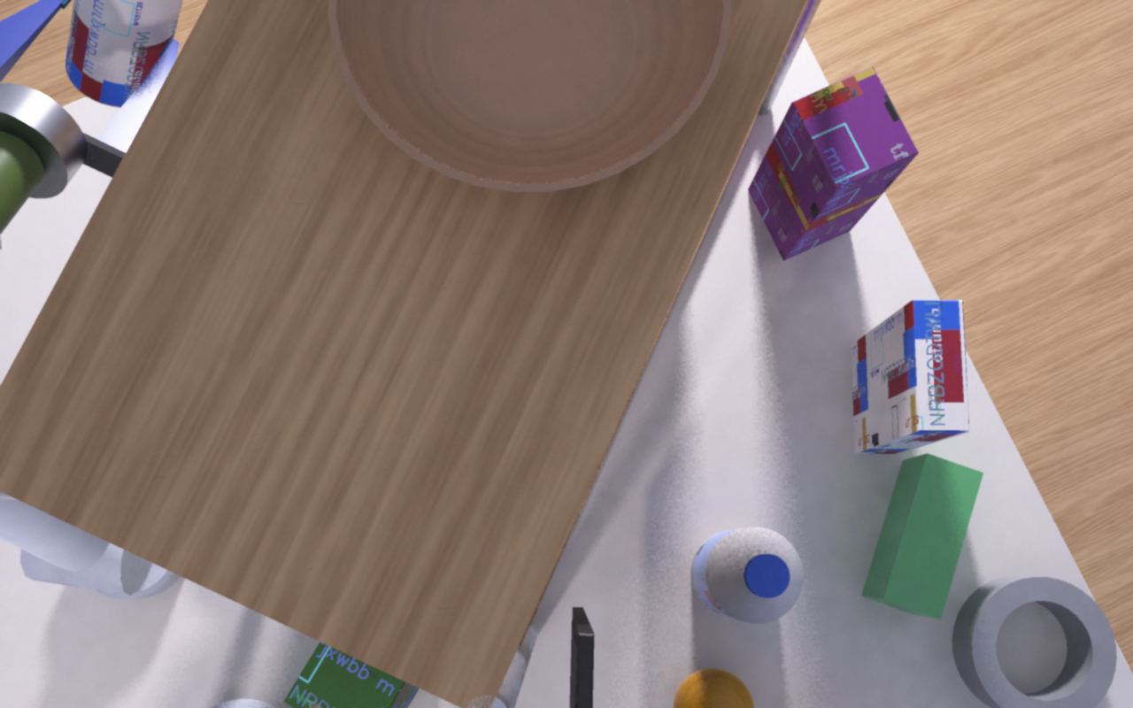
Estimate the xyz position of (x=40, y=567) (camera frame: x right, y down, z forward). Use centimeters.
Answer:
(-37.9, 15.4, 85.0)

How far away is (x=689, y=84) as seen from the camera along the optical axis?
1.476ft

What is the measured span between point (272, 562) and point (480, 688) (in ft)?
0.30

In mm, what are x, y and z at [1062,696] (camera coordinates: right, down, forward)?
(387, 268, 920)

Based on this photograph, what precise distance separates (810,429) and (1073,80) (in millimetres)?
1348

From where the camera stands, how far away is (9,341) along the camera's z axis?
1.01 meters

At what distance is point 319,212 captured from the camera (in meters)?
0.47

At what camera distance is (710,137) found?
0.48 meters

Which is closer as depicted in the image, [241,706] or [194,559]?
[194,559]

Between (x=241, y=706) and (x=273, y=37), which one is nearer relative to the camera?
(x=273, y=37)

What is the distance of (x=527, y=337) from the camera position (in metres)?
0.46

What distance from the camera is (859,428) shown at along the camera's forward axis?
3.215 ft

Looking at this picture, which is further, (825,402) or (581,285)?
(825,402)

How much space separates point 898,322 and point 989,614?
9.92 inches

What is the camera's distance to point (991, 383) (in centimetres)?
194.8

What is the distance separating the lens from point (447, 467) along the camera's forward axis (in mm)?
453

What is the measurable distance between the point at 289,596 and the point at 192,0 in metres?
1.85
